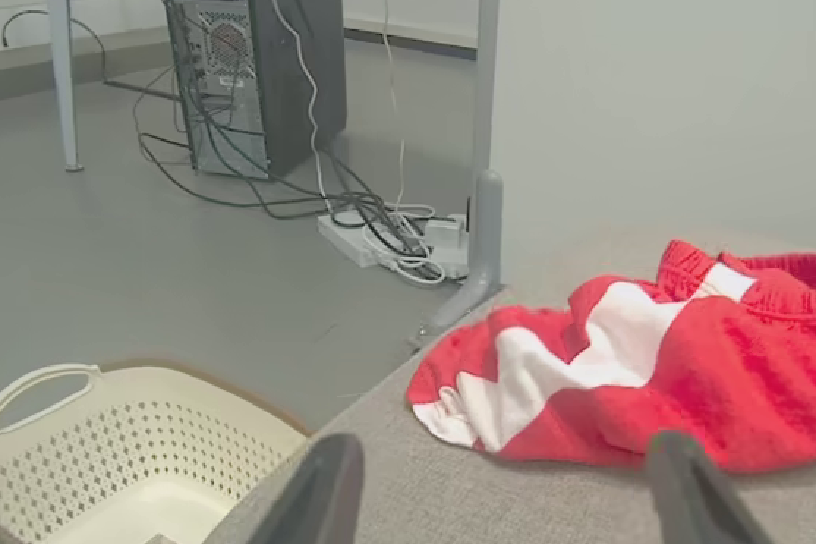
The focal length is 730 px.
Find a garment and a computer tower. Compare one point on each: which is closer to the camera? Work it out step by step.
Garment: at (774, 354), depth ≈ 30.3 cm
Computer tower: at (240, 82), depth ≈ 152.3 cm
Compare the depths: 30.3 < 152.3
Closer to the camera: garment
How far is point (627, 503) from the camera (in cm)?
29.2
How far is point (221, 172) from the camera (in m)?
1.665
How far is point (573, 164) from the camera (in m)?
0.969
